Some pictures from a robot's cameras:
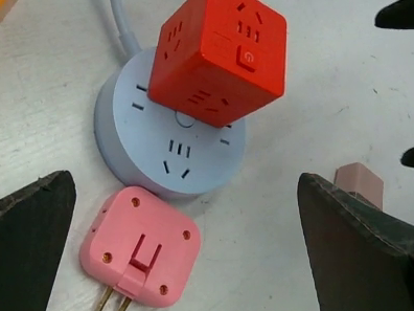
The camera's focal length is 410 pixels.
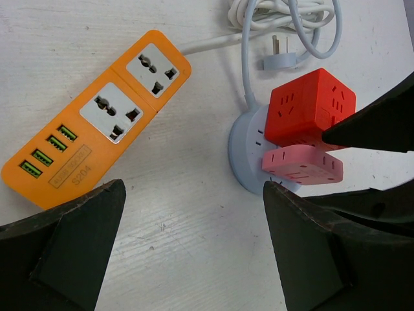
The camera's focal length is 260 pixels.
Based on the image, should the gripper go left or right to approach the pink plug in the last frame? right
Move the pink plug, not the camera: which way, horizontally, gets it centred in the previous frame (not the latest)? right
